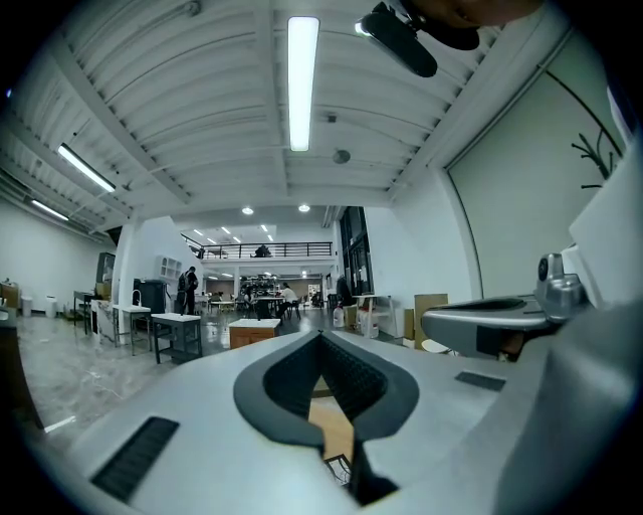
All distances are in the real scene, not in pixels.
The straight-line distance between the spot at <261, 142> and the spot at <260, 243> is 3.79 meters.
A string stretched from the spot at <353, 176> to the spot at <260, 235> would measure 3.78 meters.
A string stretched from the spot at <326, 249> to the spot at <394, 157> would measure 3.68 meters.
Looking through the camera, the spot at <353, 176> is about 2.24 meters away.
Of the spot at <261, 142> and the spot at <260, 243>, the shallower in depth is the spot at <261, 142>.
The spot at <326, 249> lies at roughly 5.18 meters from the camera.
